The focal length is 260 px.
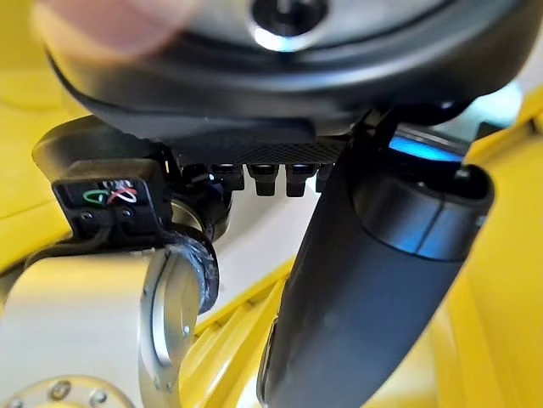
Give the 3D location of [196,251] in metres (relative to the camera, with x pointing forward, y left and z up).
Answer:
(0.113, 0.038, -0.016)

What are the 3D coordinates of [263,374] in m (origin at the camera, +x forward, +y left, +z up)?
(0.103, 0.008, -0.063)

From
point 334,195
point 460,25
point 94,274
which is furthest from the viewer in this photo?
point 94,274

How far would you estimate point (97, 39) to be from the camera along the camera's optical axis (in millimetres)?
43

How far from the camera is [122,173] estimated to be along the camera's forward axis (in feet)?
0.298

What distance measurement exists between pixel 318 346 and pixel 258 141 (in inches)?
2.25

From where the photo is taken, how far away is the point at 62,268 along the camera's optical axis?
8.3 cm

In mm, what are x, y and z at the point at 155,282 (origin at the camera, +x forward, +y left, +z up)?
(91, 45, -24)

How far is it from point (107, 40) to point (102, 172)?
2.36 inches

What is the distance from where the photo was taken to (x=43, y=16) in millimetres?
41

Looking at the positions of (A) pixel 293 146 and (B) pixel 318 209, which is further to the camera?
(A) pixel 293 146

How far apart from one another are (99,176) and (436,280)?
0.346 feet

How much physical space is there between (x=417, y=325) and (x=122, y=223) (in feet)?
0.328

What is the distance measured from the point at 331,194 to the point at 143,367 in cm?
7.6

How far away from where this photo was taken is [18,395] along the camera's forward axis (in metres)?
0.068

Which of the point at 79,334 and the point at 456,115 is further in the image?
the point at 79,334

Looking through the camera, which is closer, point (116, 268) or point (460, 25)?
point (460, 25)

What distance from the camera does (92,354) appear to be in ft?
0.244

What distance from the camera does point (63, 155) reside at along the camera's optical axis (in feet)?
0.432

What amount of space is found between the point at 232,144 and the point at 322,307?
5.8cm

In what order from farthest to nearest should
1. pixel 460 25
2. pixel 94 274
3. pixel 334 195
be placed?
pixel 94 274, pixel 334 195, pixel 460 25

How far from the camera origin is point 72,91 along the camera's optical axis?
0.176 feet

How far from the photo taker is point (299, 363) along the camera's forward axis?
0.255 ft
